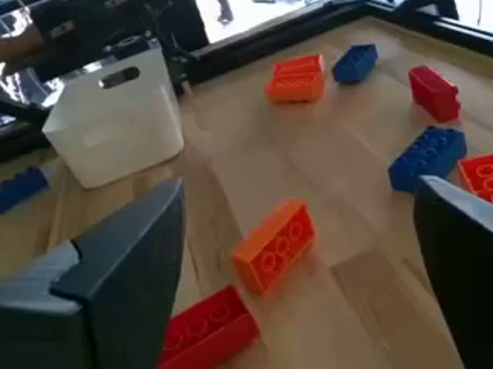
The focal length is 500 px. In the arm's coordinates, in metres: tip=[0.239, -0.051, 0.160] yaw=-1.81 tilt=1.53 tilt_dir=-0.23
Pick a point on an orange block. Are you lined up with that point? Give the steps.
Orange block: pixel (271, 249)
Spot straight below the gripper: below the image
Error right in the image: about -0.048 m
Error up in the image: about 0.183 m
Image right, in the arm's axes = (cos(yaw), sin(yaw)) = (cos(-1.81), sin(-1.81)) = (-0.237, -0.972)
Image up, in the arm's axes = (-sin(yaw), cos(yaw)) = (0.972, -0.237)
Move = error right * image right + error up * image up = -0.048 * (-0.237, -0.972) + 0.183 * (0.972, -0.237) = (0.189, 0.003) m
Target = tip + move = (0.239, -0.051) + (0.189, 0.003) = (0.428, -0.048) m
Distance to move = sqrt(0.189^2 + 0.003^2) = 0.189 m
Lined up (within 0.02 m)? 0.189 >= 0.02, so no
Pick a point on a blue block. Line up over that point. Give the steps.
Blue block: pixel (430, 157)
Spot straight below the gripper: below the image
Error right in the image: about 0.080 m
Error up in the image: about 0.244 m
Image right, in the arm's axes = (cos(yaw), sin(yaw)) = (cos(-1.81), sin(-1.81)) = (-0.237, -0.972)
Image up, in the arm's axes = (-sin(yaw), cos(yaw)) = (0.972, -0.237)
Move = error right * image right + error up * image up = 0.080 * (-0.237, -0.972) + 0.244 * (0.972, -0.237) = (0.218, -0.136) m
Target = tip + move = (0.239, -0.051) + (0.218, -0.136) = (0.457, -0.187) m
Distance to move = sqrt(0.218^2 + (-0.136)^2) = 0.257 m
Lined up before moving (within 0.02 m)? 0.257 >= 0.02, so no
